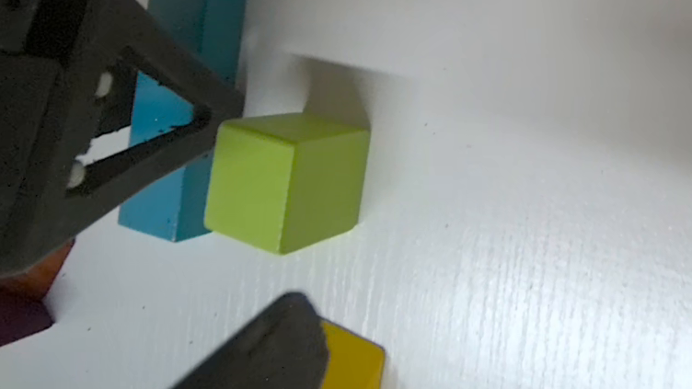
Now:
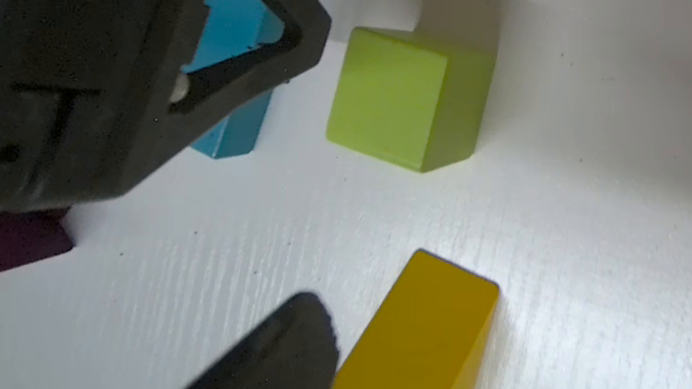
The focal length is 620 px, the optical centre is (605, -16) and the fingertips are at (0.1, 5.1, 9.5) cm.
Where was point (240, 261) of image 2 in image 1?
[180, 332]
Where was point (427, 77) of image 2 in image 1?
[279, 166]
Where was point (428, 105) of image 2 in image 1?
[281, 192]
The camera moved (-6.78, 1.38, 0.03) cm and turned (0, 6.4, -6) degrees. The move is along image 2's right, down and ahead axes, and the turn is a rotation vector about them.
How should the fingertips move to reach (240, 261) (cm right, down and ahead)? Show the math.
Match in image 1: (180, 332)
Lens distortion: small
Without the rotation = (180, 332) rotated by (0, -6.4, 6) degrees = (30, 310)
Parallax in x = 30 − 240 = -210 px
Pixels from centre = 30 − 605 = -575 px
Depth = (focal length × move right − pixels from centre × move ahead) / parallax = (620 × (-6.78) − (-575) × 0.03) / (-210) = (-4203.6 − (-17.25)) / (-210) = -4186.35 / (-210) = 19.9 cm
Right of the camera ≈ -11.8 cm
Down from the camera ≈ 8.3 cm
Offset = (right, down, depth) − fingertips = (-11.8, 8.3, 19.9) − (0.1, 5.1, 9.5) = (-11.9, 3.2, 10.4) cm
Between the fingers? no
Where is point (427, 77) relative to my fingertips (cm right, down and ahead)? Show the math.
Match in image 1: (279, 166)
Lens distortion: small
Without the rotation = (279, 166) rotated by (0, -6.4, 6) degrees = (166, 138)
Parallax in x = 166 − 427 = -261 px
Pixels from centre = 166 − 605 = -439 px
Depth = (focal length × move right − pixels from centre × move ahead) / parallax = (620 × (-6.78) − (-439) × 0.03) / (-261) = (-4203.6 − (-13.17)) / (-261) = -4190.43 / (-261) = 16.1 cm
Right of the camera = (x − centre x) × depth / focal length = (427 − 605) × 16.1 / 620 = -4.6 cm
Down from the camera = (y − centre y) × depth / focal length = (77 − (-16)) × 16.1 / 620 = 2.4 cm
Offset = (right, down, depth) − fingertips = (-4.6, 2.4, 16.1) − (0.1, 5.1, 9.5) = (-4.7, -2.7, 6.6) cm
Between the fingers? no
